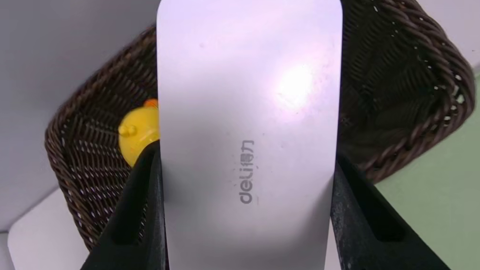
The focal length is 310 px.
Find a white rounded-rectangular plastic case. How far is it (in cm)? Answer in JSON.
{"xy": [250, 40], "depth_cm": 10.8}
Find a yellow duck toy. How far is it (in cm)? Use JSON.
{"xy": [138, 128], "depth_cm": 21.6}
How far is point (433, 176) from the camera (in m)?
0.26
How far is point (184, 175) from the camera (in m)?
0.12
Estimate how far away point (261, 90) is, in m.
0.11
